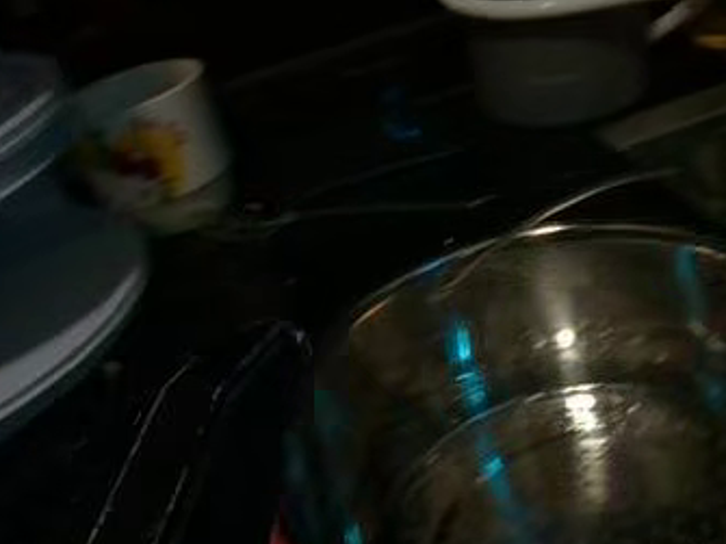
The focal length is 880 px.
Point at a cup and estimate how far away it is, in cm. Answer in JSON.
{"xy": [152, 148], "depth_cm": 48.9}
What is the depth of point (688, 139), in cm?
53.2
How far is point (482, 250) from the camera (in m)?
0.281
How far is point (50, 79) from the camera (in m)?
0.421
